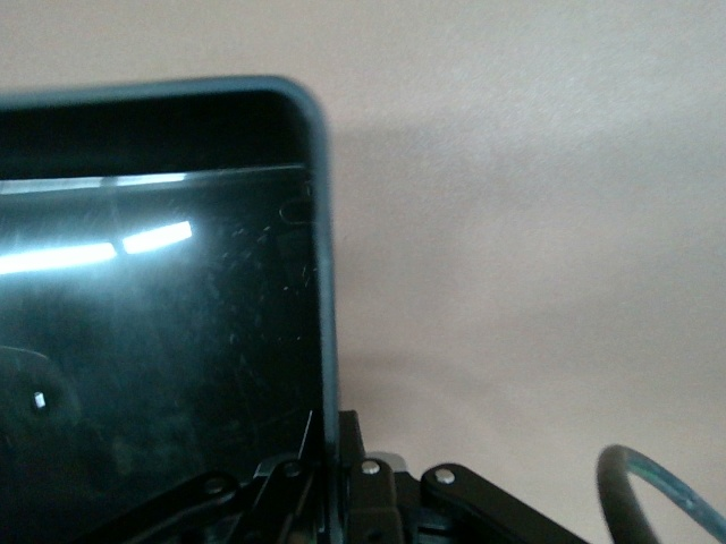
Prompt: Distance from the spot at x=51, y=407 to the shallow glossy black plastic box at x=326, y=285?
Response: ~19 centimeters.

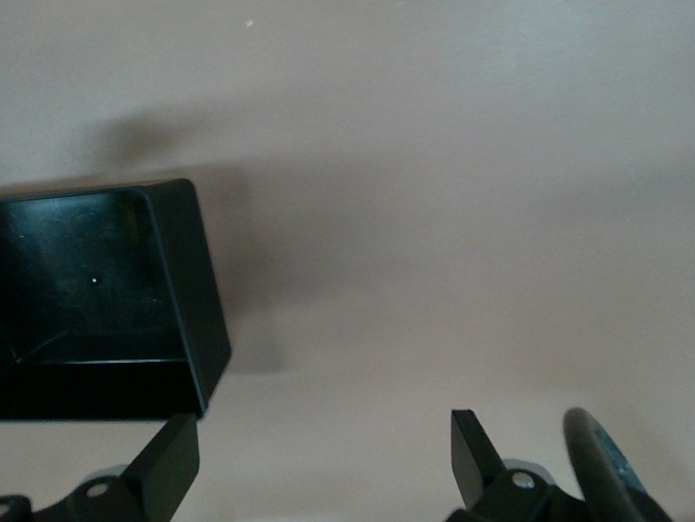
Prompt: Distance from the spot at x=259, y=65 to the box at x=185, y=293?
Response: ~22 centimeters.

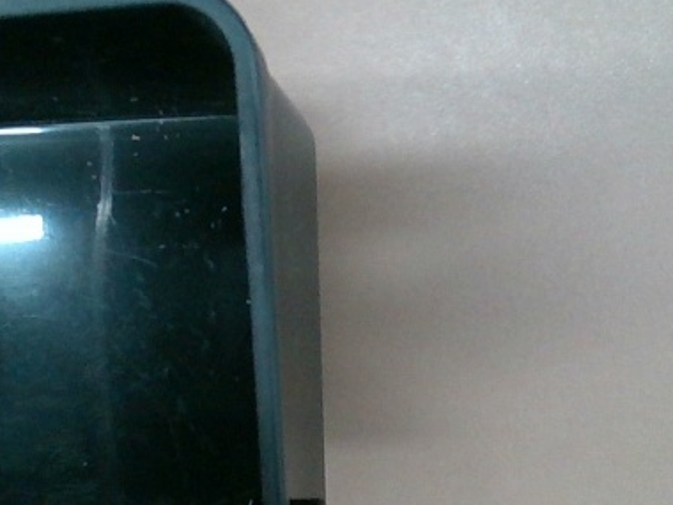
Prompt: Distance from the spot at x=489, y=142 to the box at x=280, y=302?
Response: ~16 centimeters.

